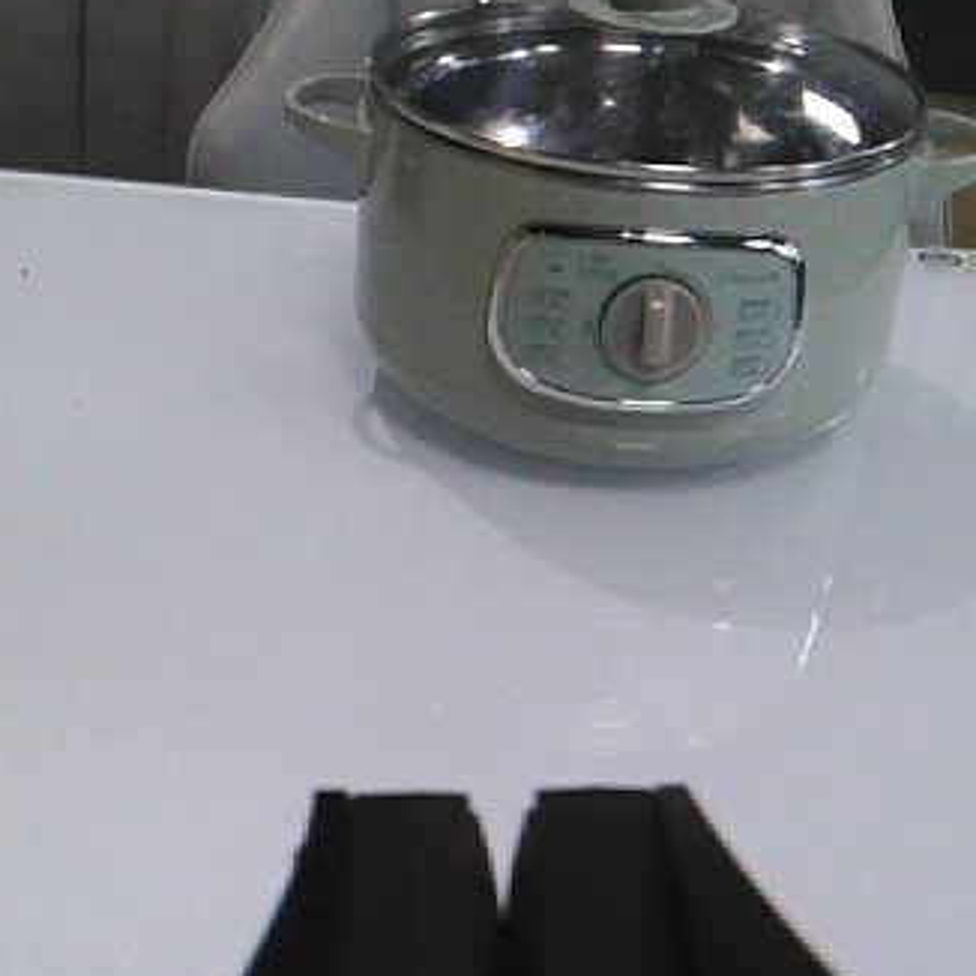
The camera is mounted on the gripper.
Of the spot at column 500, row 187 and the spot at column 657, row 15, the spot at column 657, row 15 is higher.
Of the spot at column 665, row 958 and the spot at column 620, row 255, the spot at column 620, row 255 is lower.
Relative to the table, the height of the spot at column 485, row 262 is 9.8 cm.
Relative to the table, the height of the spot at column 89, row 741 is 0.0 cm.
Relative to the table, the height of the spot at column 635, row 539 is 0.0 cm.
